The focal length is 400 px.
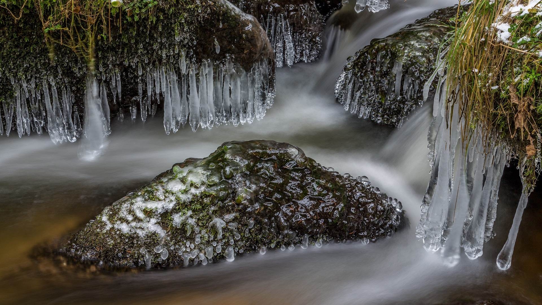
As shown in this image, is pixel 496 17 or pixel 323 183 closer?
pixel 496 17

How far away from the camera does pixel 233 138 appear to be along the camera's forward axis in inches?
216

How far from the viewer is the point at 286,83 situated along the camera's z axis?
673 cm

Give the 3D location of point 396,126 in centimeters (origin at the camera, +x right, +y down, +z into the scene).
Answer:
(165, -33, 530)

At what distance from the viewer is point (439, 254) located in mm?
3590

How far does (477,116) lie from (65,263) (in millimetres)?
3247

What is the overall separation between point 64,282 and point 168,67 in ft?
9.32

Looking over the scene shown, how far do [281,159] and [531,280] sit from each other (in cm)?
229

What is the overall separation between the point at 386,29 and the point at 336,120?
180 centimetres

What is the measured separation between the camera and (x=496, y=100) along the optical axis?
271cm

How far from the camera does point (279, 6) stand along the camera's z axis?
660cm

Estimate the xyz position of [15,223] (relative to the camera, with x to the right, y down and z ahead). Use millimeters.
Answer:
(-2264, 629, 3584)

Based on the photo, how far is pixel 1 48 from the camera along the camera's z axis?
4.60 meters

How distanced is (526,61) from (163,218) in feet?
9.14

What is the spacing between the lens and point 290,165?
368 cm

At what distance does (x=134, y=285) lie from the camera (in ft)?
9.89

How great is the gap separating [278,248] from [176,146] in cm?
237

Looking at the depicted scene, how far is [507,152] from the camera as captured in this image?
9.78 feet

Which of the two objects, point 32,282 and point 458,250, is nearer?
point 32,282

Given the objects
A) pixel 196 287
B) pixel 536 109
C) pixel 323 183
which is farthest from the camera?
pixel 323 183

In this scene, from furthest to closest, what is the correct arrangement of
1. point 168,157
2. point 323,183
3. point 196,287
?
point 168,157, point 323,183, point 196,287

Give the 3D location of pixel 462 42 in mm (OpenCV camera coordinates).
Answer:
(1277, -734, 2691)

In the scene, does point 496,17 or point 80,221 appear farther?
point 80,221
